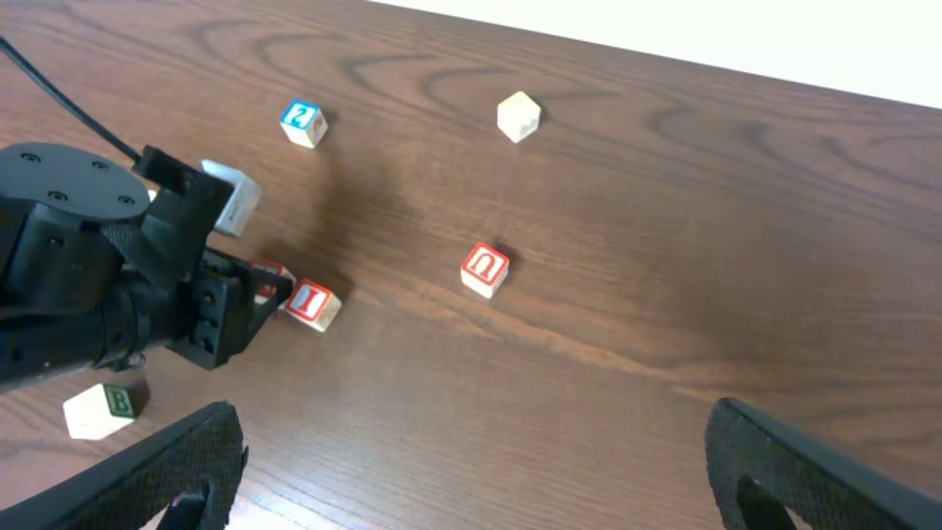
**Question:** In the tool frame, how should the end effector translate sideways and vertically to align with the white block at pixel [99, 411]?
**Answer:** left 28.2 cm, down 18.2 cm

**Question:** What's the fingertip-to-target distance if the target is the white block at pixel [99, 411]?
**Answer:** 39.4 cm

